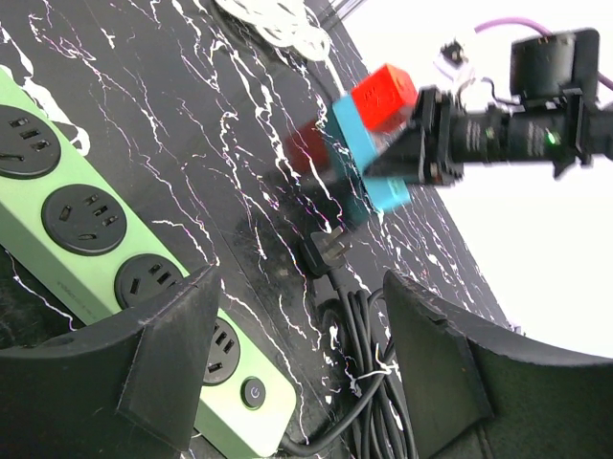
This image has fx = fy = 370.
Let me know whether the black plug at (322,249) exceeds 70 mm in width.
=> no
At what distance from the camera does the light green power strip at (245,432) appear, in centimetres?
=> 19 cm
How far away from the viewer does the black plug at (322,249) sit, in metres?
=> 0.32 m
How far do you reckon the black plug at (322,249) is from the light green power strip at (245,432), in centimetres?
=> 16 cm
